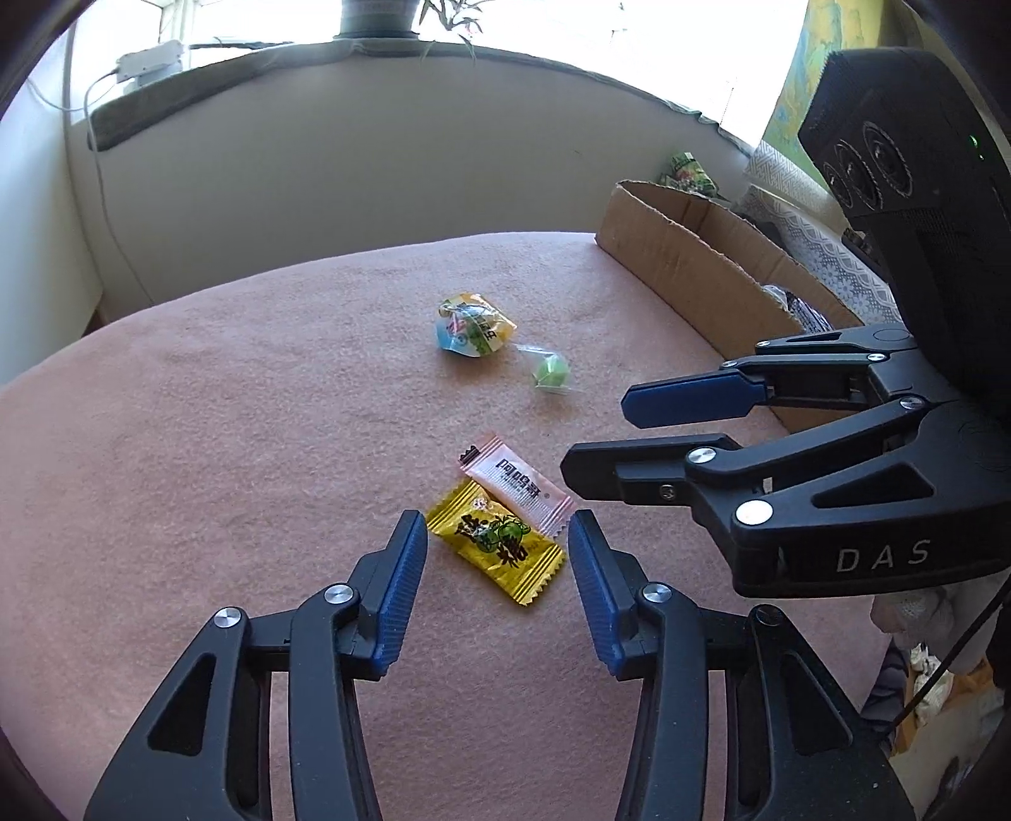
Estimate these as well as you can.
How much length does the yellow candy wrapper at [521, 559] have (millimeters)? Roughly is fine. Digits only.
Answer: 47
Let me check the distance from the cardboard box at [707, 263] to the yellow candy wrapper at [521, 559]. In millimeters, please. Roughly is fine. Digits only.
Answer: 217
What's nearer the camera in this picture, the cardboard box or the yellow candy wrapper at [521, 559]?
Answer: yellow candy wrapper
